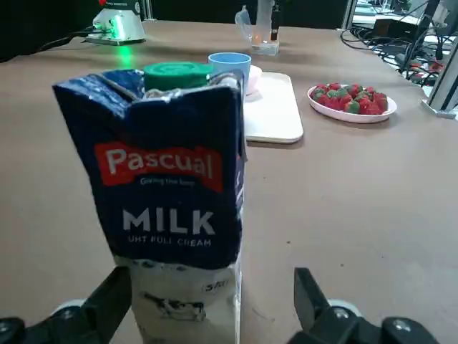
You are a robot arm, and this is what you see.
**Question:** If I'm looking through this camera, how far away is the blue cup @ (220, 64)? Use centimetres.
**Answer:** roughly 47.4 centimeters

**Question:** Wrist camera view: which way, up or down, to aim the gripper at the blue cup @ (220, 64)?
**Answer:** up

